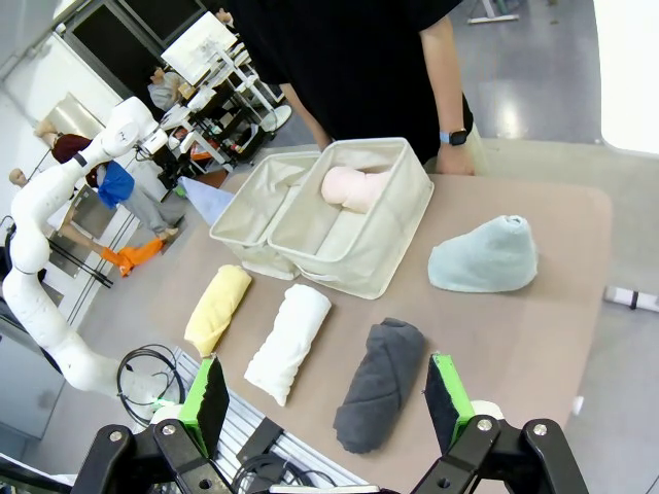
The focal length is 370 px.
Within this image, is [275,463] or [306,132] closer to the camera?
[275,463]

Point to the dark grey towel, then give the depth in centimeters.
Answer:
(379, 383), 51.9 centimeters

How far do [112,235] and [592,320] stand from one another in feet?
14.975

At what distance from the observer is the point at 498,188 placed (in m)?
0.662

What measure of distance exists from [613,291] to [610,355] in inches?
9.80

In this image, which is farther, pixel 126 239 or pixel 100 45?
pixel 126 239

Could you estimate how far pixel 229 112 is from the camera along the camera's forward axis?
3220mm

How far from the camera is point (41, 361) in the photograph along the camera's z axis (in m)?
3.049

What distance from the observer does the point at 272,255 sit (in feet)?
2.562

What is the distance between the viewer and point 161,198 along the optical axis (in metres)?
4.138

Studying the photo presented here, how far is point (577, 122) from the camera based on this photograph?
1657mm

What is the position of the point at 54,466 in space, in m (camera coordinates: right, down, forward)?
(-2.780, 2.123, 2.571)

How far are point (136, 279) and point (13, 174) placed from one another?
1.721 m

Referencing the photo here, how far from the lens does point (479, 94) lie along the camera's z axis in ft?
7.234

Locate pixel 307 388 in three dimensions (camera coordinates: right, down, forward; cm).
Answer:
(-4.2, 24.4, 65.9)

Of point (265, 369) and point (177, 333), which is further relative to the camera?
point (177, 333)

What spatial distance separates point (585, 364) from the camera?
1.393 ft

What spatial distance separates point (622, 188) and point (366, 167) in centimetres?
137.6
